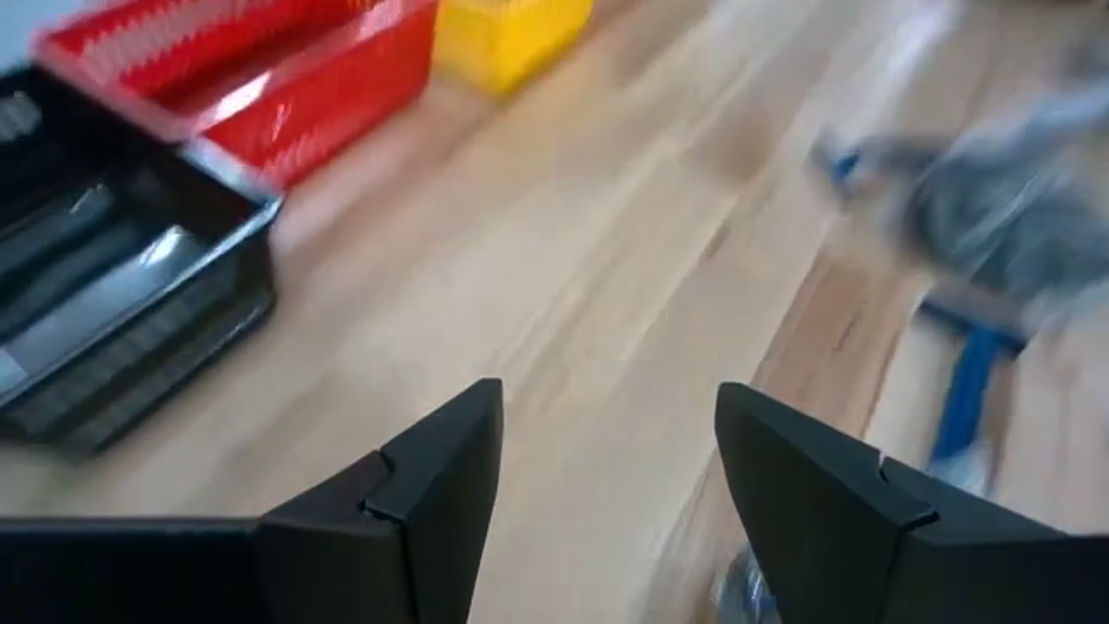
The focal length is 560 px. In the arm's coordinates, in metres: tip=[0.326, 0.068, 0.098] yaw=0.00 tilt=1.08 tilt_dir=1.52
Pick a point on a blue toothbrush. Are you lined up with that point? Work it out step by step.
Blue toothbrush: at (962, 385)
Spot straight below the gripper: (565, 567)
Offset right in the picture ≈ 0.147 m
Offset up in the picture ≈ 0.061 m
Picture right, in the arm's axes = (cos(yaw), sin(yaw)) = (cos(0.00), sin(0.00)) = (1.000, 0.000)
Picture up, in the arm's axes = (-sin(yaw), cos(yaw)) = (0.000, 1.000)
Move = offset right * picture right + offset up * picture up = 0.147 * (1.000, 0.000) + 0.061 * (0.000, 1.000) = (0.147, 0.061) m
Goal = tip + move = (0.326, 0.068) + (0.147, 0.061) = (0.473, 0.129) m
Distance to move = sqrt(0.147^2 + 0.061^2) = 0.159 m
Lined up (within 0.02 m)? 0.159 >= 0.02, so no
